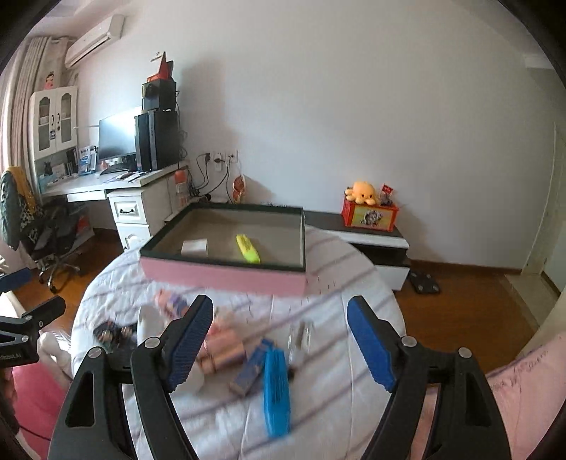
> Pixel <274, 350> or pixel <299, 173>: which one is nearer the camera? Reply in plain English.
Closer: pixel <274, 350>
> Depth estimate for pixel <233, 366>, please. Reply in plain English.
Approximately 21.6 cm.
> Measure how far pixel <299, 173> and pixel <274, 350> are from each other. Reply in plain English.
Roughly 126.0 cm.
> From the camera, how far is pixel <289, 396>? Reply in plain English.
Somewhere near 18.6 cm.
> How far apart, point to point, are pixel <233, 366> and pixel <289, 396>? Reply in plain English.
It comes to 7.2 cm.
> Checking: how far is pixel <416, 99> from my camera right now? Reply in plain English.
The depth is 98.8 cm.
